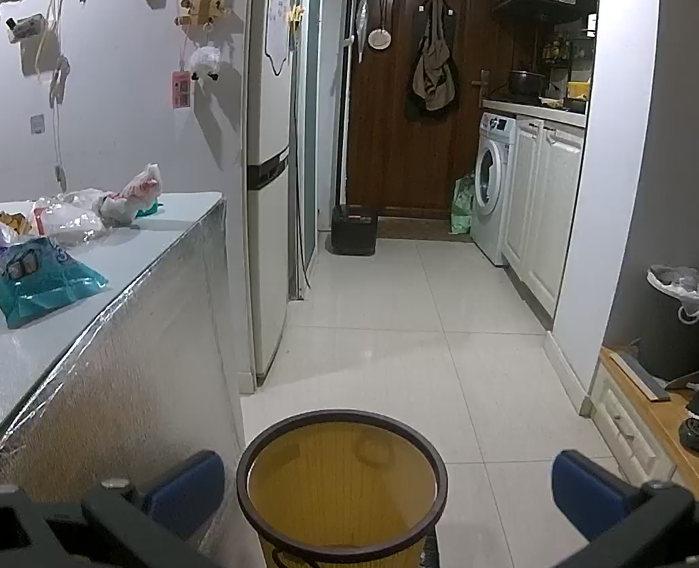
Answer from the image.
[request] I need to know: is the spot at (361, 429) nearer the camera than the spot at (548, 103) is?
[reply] Yes.
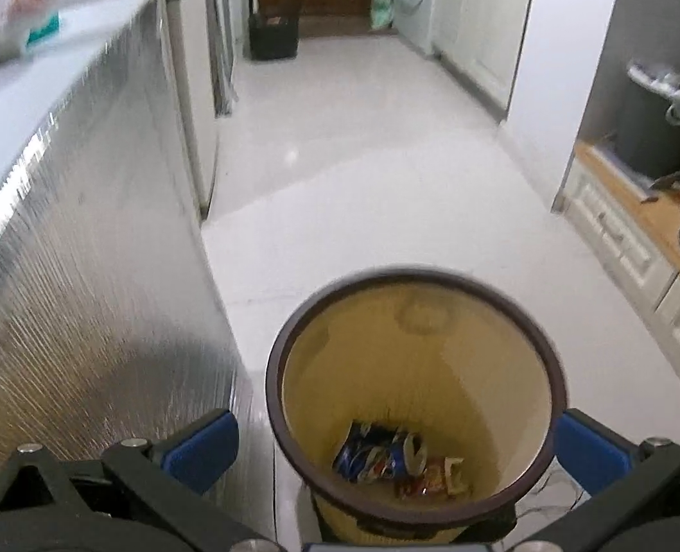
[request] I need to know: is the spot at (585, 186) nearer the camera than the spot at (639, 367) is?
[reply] No.
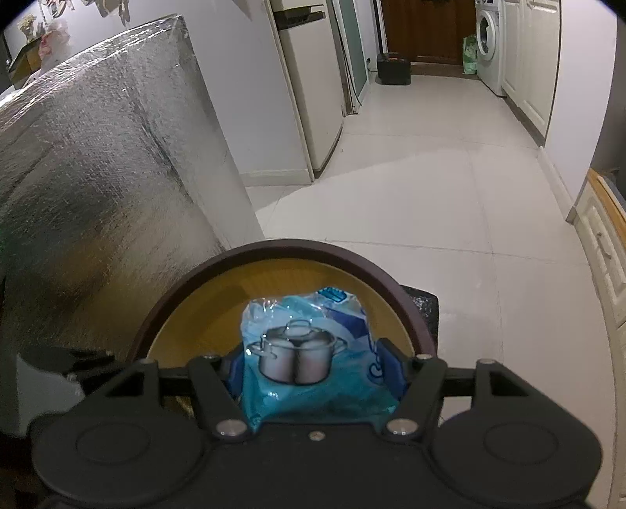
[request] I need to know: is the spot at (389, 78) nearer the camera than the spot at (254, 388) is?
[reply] No.
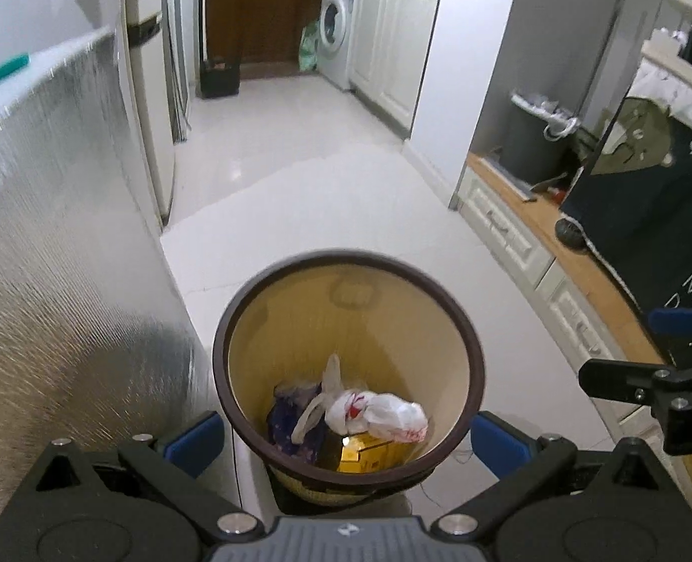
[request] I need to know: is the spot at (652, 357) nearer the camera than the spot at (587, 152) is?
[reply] Yes.
